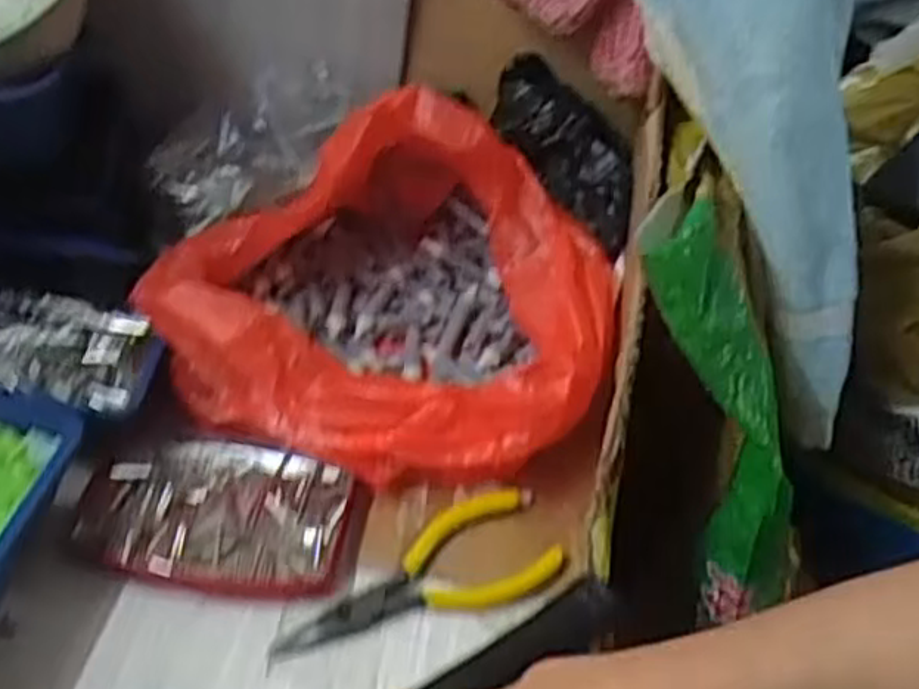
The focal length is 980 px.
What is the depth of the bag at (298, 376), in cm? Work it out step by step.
Edge pixels: (196, 417), (531, 168)
Real span ≈ 22.0 cm
Span in the image = √((531 − 196)² + (417 − 168)²) = 417 px
Distance = focal length × real span ÷ span in the image = 980 × 22.0 ÷ 417 = 51.7 cm
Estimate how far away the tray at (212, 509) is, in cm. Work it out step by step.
Edge pixels: (86, 485), (347, 542)
Real span ≈ 12.2 cm
Span in the image = √((347 − 86)² + (542 − 485)²) = 267 px
Distance = focal length × real span ÷ span in the image = 980 × 12.2 ÷ 267 = 44.8 cm
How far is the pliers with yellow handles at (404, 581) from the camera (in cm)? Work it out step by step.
Edge pixels: (268, 651), (566, 551)
Real span ≈ 13.4 cm
Span in the image = √((566 − 268)² + (651 − 551)²) = 314 px
Distance = focal length × real span ÷ span in the image = 980 × 13.4 ÷ 314 = 41.8 cm
